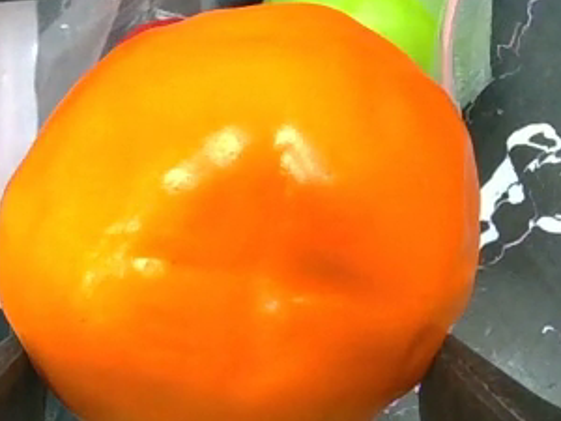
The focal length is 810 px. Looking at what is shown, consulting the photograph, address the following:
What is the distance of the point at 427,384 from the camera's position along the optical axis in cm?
14.3

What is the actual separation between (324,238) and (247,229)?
0.42 inches

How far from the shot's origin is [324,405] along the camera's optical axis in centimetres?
11.9

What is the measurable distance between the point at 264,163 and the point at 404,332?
0.033m

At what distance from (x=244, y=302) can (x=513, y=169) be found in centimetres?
26.1

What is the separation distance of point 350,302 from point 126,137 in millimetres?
39

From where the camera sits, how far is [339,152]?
0.112 metres

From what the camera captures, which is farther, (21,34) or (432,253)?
(21,34)

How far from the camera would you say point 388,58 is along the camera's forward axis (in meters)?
0.123

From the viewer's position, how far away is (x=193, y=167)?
11.0cm

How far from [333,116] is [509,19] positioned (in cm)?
26.8

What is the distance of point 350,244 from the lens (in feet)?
0.372

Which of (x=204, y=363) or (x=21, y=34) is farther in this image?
(x=21, y=34)

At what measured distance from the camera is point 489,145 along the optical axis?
35.6 cm

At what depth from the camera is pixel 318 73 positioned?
0.114m

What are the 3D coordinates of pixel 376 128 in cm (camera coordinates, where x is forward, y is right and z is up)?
(11.5, 1.3, 1.1)

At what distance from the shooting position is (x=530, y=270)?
0.345 m

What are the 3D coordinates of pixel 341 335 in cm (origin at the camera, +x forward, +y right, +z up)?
(11.5, 0.9, -1.8)

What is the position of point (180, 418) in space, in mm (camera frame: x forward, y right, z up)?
(118, -15, -31)
